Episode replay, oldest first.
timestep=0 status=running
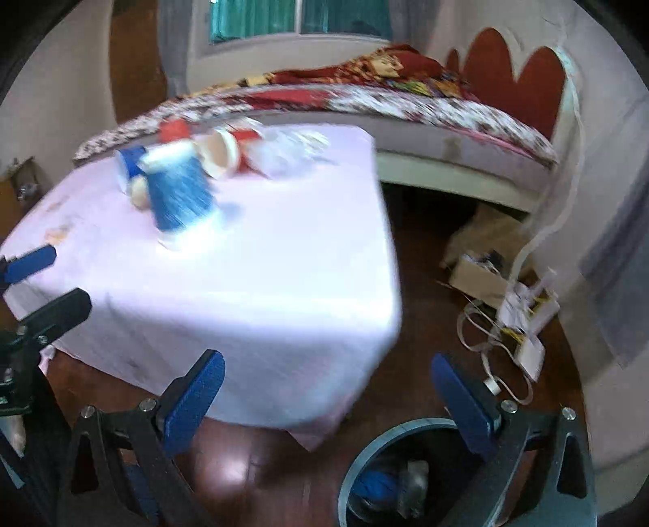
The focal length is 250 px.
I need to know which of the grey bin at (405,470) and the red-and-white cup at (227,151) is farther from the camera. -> The grey bin
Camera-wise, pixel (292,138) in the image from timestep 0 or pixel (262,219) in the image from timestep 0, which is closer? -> Pixel (262,219) in the image from timestep 0
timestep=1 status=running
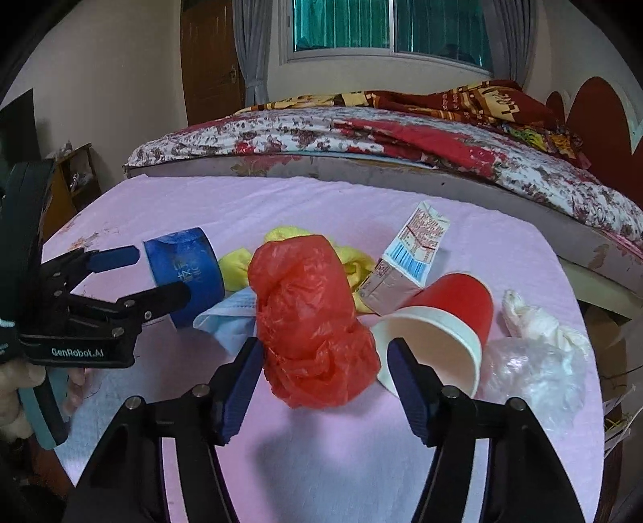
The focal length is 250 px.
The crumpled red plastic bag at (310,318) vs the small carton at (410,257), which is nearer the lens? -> The crumpled red plastic bag
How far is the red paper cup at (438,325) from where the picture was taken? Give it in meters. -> Approx. 0.101 metres
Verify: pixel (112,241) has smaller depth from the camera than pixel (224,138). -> Yes
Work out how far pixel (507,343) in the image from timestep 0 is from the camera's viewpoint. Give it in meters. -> Approx. 0.605 metres
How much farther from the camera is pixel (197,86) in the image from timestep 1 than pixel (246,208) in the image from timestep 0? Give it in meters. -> 1.362 metres
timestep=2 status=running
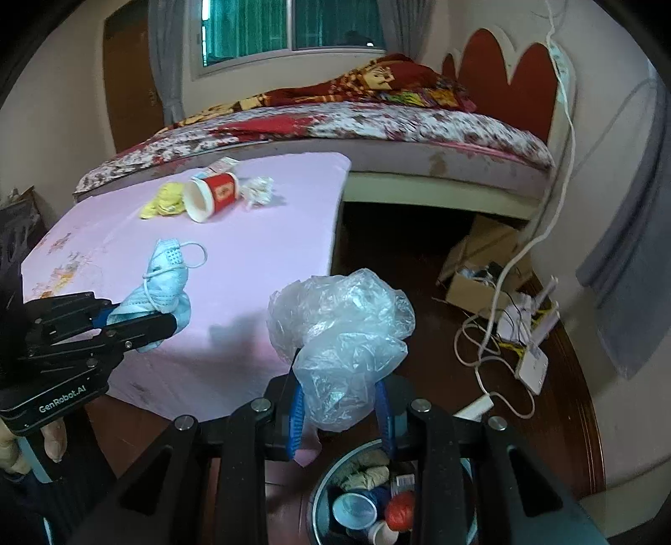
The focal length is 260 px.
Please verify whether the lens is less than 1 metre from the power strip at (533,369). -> Yes
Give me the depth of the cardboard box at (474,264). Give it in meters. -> Approx. 0.884 metres
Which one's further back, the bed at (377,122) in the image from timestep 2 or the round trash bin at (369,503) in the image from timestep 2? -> The bed
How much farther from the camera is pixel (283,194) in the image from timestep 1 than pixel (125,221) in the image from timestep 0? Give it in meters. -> 0.126 metres
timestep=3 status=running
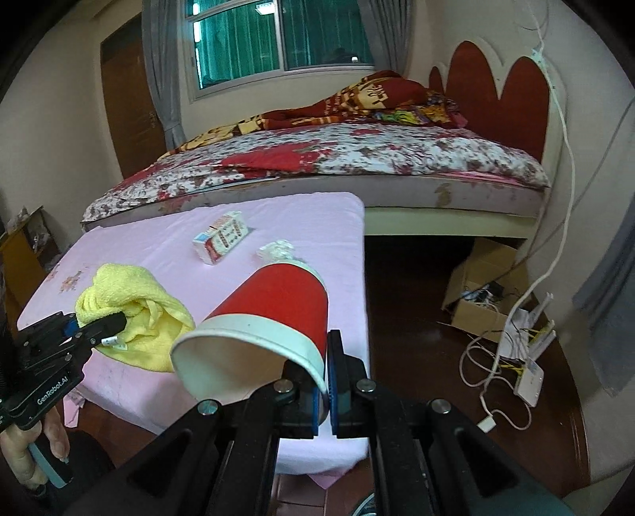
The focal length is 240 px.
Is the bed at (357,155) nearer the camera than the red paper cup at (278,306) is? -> No
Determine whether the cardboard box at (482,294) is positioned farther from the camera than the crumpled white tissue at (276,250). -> Yes
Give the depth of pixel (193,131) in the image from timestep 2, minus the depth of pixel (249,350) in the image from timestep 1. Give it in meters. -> 0.496 metres
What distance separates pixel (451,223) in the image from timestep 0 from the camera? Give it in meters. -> Approx. 1.034 metres
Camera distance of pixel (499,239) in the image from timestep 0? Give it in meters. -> Approx. 0.790 metres
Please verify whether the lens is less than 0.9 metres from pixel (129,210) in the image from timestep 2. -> Yes
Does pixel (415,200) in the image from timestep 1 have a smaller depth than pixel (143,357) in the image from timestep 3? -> No
